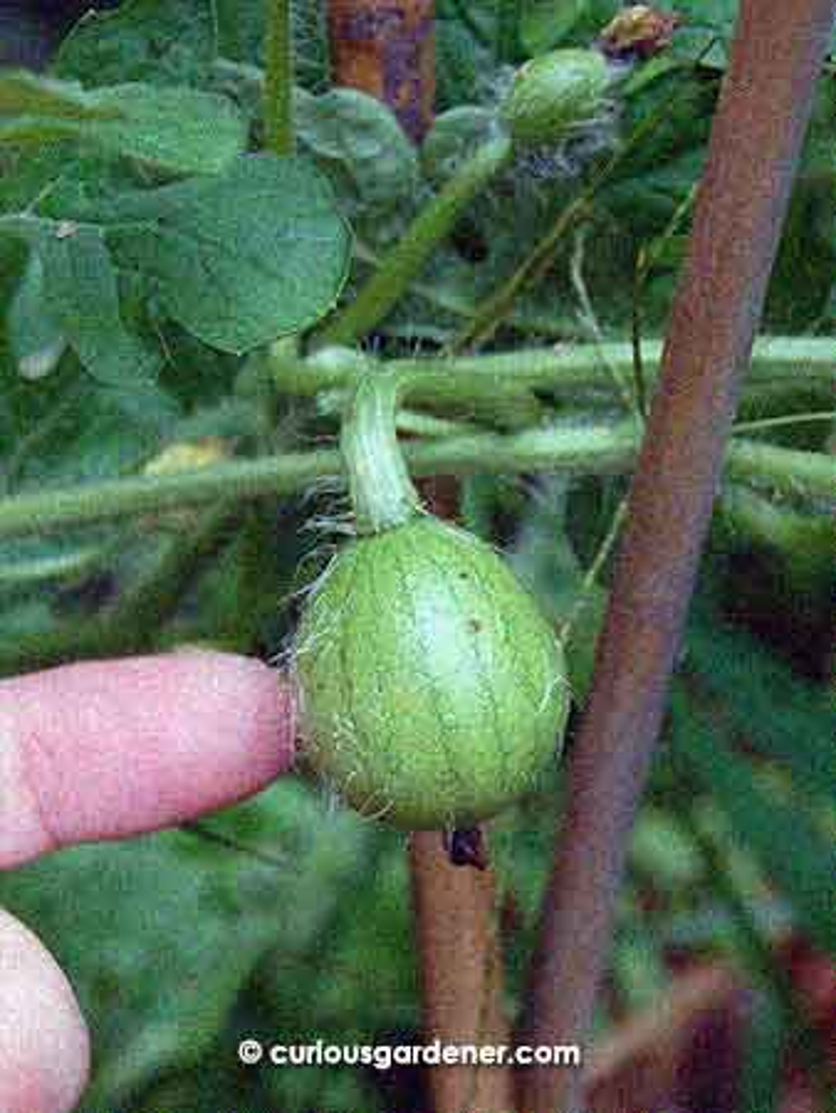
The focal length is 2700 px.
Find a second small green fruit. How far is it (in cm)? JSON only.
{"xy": [555, 95], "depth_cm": 28.3}
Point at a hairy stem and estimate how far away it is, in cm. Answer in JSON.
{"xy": [416, 246], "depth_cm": 29.2}
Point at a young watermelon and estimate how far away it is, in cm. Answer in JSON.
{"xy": [424, 654], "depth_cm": 24.9}
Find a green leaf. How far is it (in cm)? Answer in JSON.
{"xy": [238, 251], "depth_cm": 26.8}
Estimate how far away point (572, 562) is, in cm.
31.9
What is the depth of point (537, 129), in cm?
28.6
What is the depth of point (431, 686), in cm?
24.8
